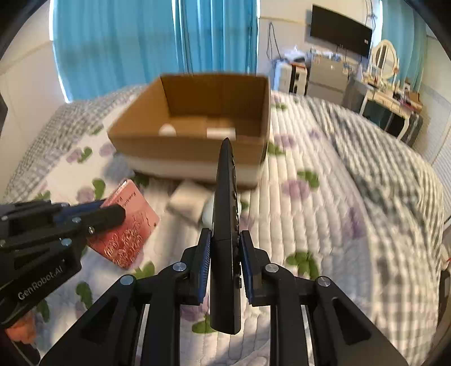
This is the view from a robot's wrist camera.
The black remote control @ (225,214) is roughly 15 mm across.
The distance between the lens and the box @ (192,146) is 202 mm.
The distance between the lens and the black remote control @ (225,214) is 98 mm.
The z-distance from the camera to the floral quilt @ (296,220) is 214 mm.
